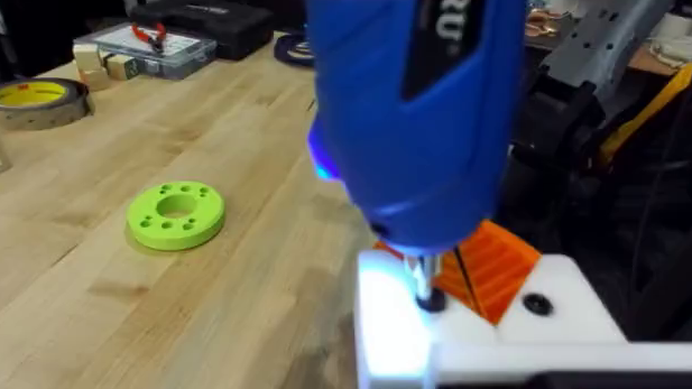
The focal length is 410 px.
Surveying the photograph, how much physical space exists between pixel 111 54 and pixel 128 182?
12.93 inches

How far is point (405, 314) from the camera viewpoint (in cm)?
10.7

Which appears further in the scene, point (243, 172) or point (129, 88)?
point (129, 88)

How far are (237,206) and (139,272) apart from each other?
0.388 feet

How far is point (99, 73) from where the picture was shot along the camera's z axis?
60.4 cm

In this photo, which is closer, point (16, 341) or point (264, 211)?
point (16, 341)

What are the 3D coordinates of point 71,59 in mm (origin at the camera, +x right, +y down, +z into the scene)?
(-1496, -732, 2218)

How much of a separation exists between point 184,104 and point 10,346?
0.40 metres

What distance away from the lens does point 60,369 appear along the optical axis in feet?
0.91

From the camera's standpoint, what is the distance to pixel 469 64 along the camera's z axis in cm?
9.2

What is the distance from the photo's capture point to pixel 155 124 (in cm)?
55.4

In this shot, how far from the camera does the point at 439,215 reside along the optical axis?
0.12 m

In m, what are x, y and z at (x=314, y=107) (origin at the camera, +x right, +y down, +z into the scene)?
(-0.050, -0.140, 0.654)

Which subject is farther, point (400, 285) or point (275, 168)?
point (275, 168)

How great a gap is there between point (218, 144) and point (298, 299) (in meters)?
0.27

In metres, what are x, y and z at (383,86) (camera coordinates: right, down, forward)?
(0.009, -0.025, 0.096)

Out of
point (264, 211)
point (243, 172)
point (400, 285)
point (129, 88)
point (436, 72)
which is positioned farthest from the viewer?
point (129, 88)

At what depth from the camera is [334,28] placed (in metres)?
0.10

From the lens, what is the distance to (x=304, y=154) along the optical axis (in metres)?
0.54

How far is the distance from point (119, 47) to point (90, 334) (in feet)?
1.78

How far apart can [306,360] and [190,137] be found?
35.4 centimetres

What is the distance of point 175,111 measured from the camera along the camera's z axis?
0.59 m

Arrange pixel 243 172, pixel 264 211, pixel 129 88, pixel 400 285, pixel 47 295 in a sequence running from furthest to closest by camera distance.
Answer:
pixel 129 88
pixel 243 172
pixel 264 211
pixel 47 295
pixel 400 285
